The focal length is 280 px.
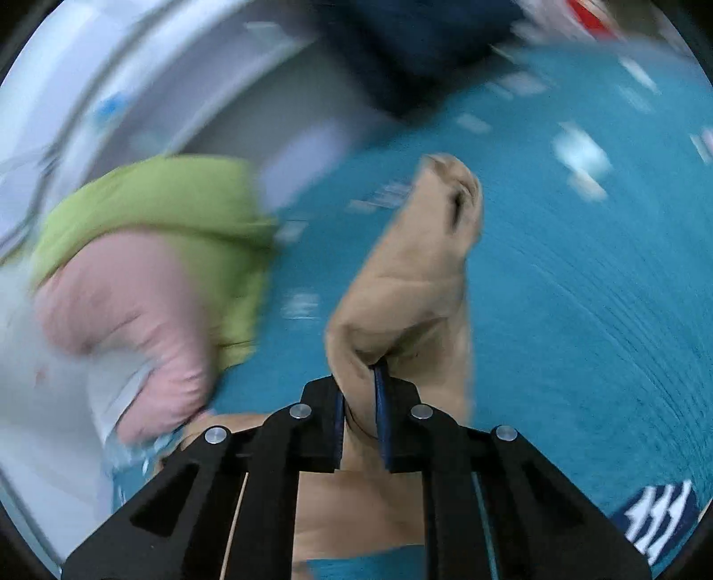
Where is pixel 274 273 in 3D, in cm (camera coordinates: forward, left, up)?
(56.9, 17.4, 3.8)

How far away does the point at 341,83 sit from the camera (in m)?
0.701

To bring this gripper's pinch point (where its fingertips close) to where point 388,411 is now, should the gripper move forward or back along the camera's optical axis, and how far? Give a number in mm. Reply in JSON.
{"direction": "back", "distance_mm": 48}

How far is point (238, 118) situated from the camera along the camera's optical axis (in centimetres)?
68.0

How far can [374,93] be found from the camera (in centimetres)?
49.6

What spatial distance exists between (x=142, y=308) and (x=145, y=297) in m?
0.019

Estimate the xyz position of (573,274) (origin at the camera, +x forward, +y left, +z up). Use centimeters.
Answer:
(18.9, -19.5, 1.5)

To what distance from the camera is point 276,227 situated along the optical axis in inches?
26.76

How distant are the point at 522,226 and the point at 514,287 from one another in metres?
0.081

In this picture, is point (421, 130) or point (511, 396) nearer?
point (511, 396)

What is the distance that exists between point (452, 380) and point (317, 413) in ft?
0.248

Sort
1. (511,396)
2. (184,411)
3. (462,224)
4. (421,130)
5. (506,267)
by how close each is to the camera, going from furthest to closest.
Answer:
(421,130) > (184,411) > (506,267) > (511,396) > (462,224)

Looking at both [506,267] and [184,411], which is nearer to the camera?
[506,267]

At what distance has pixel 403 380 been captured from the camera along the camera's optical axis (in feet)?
0.319

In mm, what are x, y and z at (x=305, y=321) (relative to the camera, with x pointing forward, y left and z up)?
(395, 73, -44)

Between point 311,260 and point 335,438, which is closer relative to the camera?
point 335,438

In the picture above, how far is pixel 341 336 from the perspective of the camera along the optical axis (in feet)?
0.324

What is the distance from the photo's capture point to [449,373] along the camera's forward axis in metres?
0.126

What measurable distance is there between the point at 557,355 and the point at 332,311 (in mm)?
279

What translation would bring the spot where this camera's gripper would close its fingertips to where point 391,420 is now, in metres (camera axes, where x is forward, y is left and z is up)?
(-0.052, -0.010, -0.003)

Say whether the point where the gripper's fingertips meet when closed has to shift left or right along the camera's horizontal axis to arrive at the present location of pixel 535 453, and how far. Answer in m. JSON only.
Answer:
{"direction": "right", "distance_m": 0.049}

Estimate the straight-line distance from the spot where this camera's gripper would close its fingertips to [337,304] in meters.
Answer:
0.246

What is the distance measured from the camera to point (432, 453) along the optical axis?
0.060 m

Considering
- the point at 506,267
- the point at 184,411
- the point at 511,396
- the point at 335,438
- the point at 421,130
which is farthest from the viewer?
the point at 421,130

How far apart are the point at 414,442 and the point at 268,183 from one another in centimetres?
92.4

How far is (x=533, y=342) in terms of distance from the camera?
0.606ft

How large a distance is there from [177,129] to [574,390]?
3.336ft
